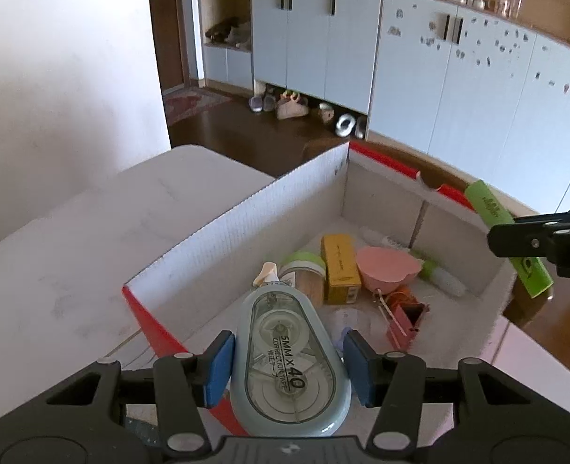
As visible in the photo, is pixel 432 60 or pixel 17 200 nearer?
pixel 17 200

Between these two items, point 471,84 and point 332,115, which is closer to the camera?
point 471,84

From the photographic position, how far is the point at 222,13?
2436mm

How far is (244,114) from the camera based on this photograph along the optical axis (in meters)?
2.334

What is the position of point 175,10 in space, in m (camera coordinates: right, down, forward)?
(-0.857, -1.763, 2.283)

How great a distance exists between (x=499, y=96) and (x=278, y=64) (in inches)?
54.68

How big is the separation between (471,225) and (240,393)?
0.265 meters

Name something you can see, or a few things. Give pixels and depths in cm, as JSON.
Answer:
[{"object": "green stick", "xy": [488, 204], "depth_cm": 18.7}, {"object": "green lid", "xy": [304, 258], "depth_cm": 31.2}, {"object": "white table", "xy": [35, 270], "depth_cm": 35.5}, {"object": "pink bowl", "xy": [388, 267], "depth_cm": 32.1}, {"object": "pale blue correction tape dispenser", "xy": [291, 363], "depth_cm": 13.1}, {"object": "yellow carton", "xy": [340, 270], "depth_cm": 31.8}]

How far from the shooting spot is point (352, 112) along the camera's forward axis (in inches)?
79.65

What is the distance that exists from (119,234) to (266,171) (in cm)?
143.8

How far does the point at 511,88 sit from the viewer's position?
1261 mm

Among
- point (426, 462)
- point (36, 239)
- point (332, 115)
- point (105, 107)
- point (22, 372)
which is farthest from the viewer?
point (332, 115)

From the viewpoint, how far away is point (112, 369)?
0.271ft

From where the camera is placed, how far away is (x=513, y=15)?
4.094 feet

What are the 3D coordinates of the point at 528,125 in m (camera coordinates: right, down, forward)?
(1.120, -0.516, 1.290)

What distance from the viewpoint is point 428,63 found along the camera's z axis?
4.870ft

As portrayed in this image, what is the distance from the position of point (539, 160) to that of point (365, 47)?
3.478 feet

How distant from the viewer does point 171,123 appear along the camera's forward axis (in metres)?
2.248
